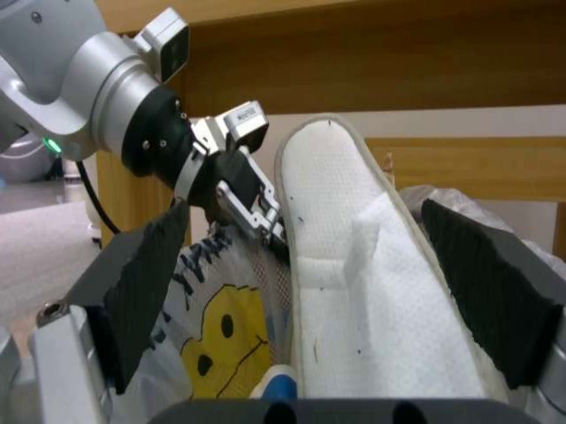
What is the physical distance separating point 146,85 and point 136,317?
196mm

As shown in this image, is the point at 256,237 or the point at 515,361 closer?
the point at 515,361

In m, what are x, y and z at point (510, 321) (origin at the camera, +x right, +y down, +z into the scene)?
(0.068, 0.024, 0.084)

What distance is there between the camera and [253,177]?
236mm

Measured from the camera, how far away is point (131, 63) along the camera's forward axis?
238 mm

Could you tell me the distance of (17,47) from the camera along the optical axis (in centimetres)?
21.9

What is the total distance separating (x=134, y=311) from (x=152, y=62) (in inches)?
9.24

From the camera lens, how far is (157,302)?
0.319ft

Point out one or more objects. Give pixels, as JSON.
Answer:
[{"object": "slipper", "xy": [354, 264]}]

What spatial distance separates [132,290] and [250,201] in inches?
6.07

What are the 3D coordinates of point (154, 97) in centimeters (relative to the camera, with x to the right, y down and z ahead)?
(-10.5, -7.0, 23.2)

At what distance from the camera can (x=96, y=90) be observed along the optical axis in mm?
229

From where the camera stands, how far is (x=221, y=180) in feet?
0.73

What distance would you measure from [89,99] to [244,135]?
126mm

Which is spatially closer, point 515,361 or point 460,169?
point 515,361

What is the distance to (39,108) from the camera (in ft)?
0.75

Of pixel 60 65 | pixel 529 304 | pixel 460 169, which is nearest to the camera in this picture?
pixel 529 304

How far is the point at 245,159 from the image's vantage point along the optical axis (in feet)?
0.76
